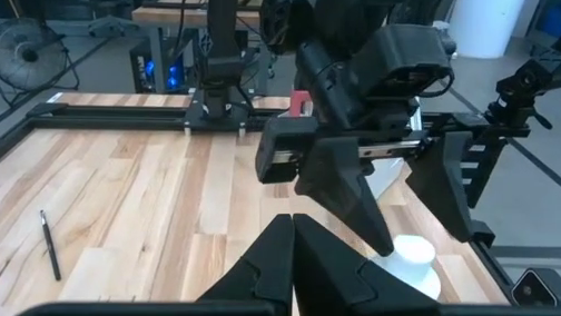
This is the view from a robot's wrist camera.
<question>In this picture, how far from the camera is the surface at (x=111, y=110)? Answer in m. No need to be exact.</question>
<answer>0.75m</answer>
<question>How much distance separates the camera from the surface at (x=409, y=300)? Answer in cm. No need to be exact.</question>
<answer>6cm</answer>
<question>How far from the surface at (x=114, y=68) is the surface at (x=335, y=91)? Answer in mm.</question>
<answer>3742mm</answer>
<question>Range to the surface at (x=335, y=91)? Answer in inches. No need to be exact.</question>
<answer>11in</answer>
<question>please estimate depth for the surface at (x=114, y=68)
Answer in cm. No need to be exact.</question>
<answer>351cm</answer>
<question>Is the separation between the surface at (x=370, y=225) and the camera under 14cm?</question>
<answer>no</answer>
